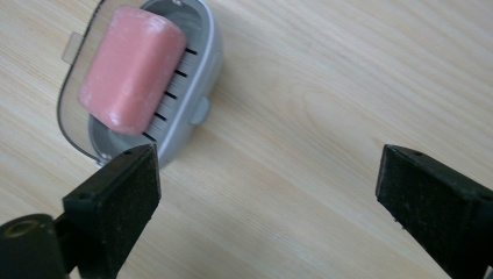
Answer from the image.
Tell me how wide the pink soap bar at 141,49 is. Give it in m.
0.050 m
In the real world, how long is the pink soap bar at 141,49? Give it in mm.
77 mm
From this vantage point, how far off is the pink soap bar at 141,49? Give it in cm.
15.9 cm
